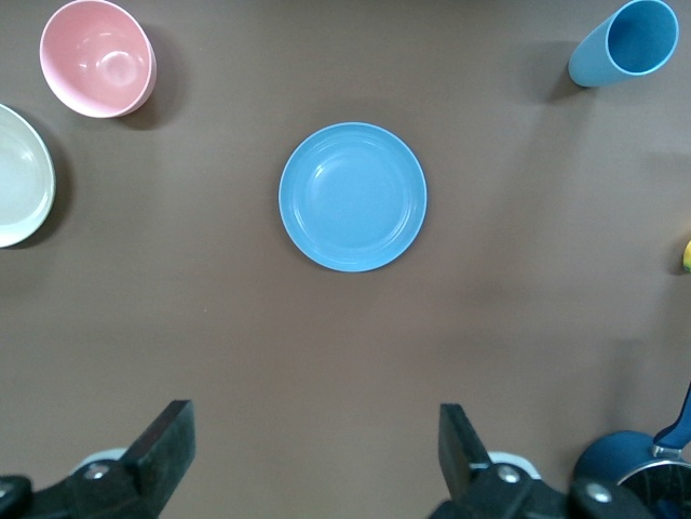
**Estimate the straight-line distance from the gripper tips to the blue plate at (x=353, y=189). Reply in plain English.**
17.5 in, roughly.

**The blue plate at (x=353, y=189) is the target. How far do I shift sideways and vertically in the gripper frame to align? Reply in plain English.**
Move 0.9 in to the right and 4.3 in up.

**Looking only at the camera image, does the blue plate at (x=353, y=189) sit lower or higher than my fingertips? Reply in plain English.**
The blue plate at (x=353, y=189) is higher in the camera image.

